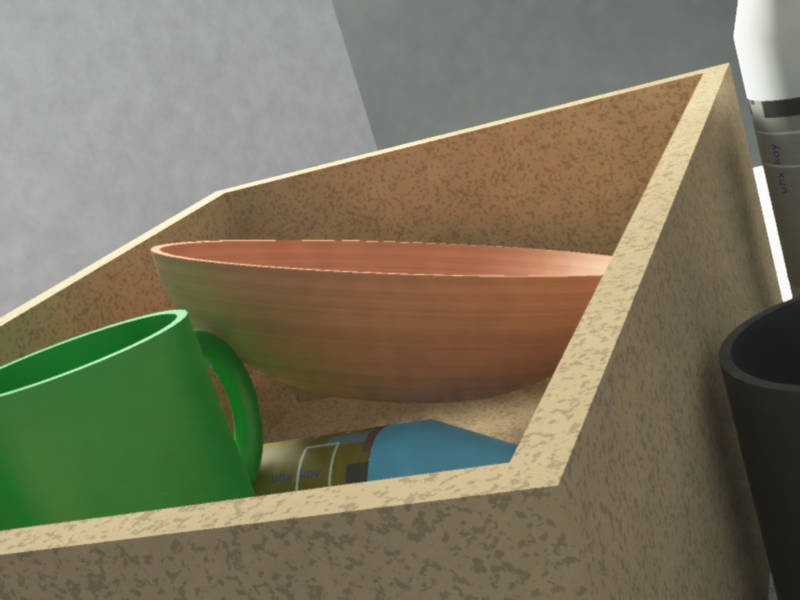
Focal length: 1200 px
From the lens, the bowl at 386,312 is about 37 cm away.
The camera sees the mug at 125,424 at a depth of 32 cm.
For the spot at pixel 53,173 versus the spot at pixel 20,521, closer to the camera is the spot at pixel 20,521.
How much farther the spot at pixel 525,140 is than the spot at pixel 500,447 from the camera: 15 cm.
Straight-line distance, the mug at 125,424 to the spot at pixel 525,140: 28 cm.
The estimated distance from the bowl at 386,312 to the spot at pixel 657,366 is 12 cm.
